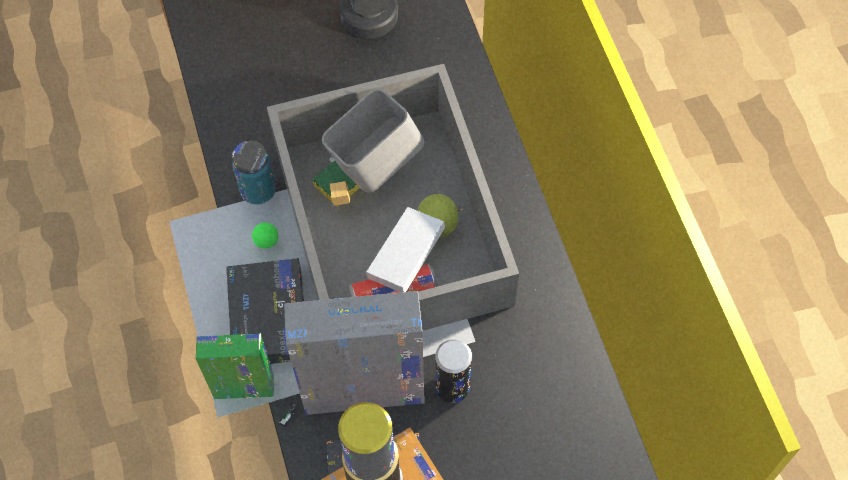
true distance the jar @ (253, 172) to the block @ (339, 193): 14 cm
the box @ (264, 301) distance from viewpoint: 197 cm
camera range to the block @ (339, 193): 203 cm
